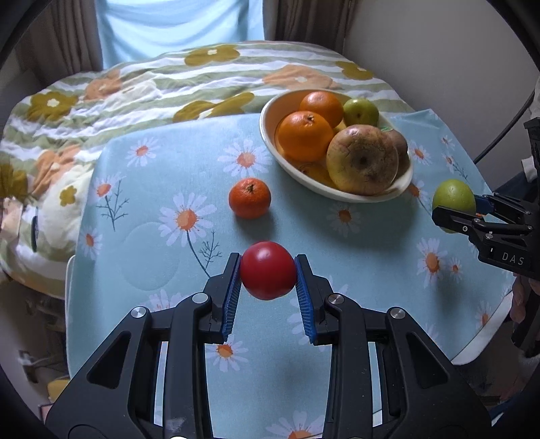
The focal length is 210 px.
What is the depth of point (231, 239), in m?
0.190
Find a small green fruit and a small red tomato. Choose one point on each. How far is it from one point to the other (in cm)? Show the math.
Small green fruit: pixel (358, 111), depth ≈ 23.4 cm
Small red tomato: pixel (267, 265), depth ≈ 10.2 cm
Difference in the image plane ≈ 19.3 cm
Depth difference = 23.4 - 10.2 = 13.2 cm
Straight-line distance = √(difference in the image plane² + depth difference²) = √(19.3² + 13.2²) = 23.4 cm
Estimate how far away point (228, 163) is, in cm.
23.4
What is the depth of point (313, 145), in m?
0.200
